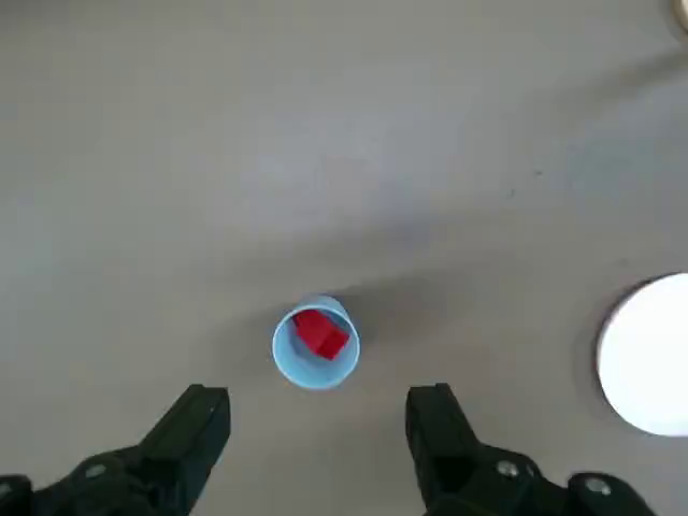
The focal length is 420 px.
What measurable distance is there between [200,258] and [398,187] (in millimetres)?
217

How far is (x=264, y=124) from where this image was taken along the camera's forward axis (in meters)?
0.413

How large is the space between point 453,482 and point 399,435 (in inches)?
15.74

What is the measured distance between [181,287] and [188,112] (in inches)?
7.01

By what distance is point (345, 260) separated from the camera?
0.436m

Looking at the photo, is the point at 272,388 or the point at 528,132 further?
the point at 272,388

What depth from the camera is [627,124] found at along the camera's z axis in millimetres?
422

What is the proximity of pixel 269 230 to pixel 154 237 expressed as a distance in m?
0.119

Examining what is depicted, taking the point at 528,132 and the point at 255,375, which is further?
the point at 255,375

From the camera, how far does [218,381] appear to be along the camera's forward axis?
0.453 metres

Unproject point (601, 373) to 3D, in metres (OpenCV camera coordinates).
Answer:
(0.274, 0.120, 0.445)

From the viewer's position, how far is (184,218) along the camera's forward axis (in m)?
0.425

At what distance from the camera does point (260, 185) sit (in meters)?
0.422

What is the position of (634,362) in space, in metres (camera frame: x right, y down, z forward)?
(0.320, 0.112, 0.459)

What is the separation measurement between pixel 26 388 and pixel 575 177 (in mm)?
629

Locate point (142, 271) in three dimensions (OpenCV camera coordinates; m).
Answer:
(-0.214, 0.009, 0.432)

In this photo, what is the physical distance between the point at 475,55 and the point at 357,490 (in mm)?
488

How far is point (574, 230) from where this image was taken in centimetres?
43.8

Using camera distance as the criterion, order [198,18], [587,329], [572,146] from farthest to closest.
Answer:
[587,329]
[572,146]
[198,18]

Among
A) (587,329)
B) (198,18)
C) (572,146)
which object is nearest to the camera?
(198,18)

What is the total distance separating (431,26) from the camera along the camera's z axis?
1.320ft

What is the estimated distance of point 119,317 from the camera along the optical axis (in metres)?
0.439

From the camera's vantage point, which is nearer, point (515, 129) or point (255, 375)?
point (515, 129)
